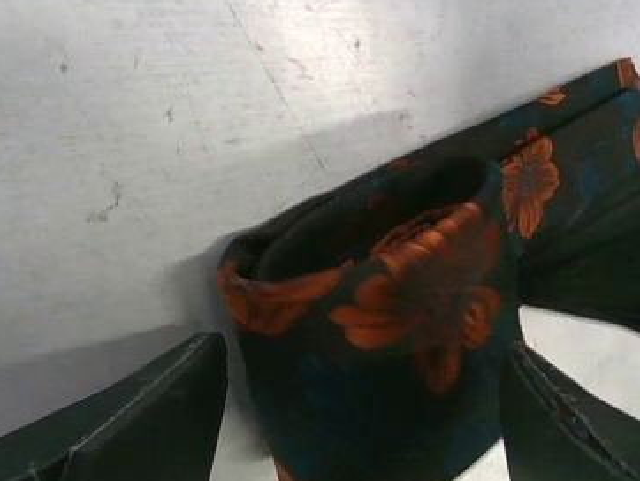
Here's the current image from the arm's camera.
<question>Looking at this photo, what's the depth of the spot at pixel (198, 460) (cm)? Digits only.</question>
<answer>12.9</answer>
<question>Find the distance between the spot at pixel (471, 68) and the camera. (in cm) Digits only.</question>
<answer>22.1</answer>
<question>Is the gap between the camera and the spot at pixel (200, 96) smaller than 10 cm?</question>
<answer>no</answer>
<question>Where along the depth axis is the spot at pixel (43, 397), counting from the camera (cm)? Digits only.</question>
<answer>14.1</answer>
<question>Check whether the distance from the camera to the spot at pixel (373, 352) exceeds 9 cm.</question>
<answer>yes</answer>
